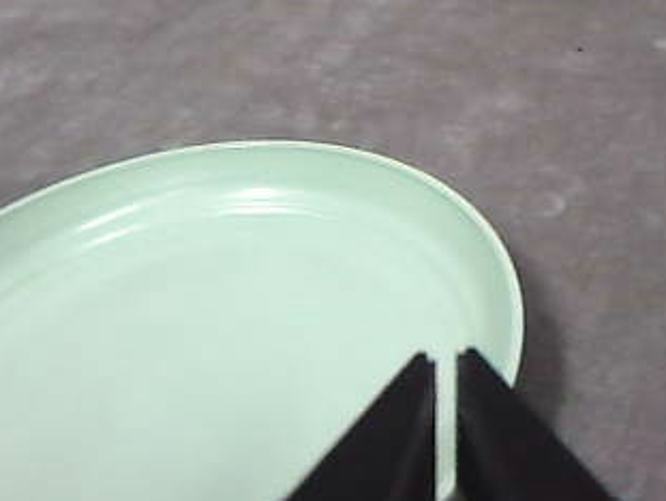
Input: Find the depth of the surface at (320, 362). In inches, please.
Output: Close to 11.7 in.
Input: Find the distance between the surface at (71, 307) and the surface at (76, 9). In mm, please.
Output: I get 277 mm.
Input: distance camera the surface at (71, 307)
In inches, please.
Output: 13.2 in or so.
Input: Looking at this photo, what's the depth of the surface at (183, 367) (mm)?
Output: It's roughly 308 mm from the lens.
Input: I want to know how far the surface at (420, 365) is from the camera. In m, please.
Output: It's about 0.117 m away.
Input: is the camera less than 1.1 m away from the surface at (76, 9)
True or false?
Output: True
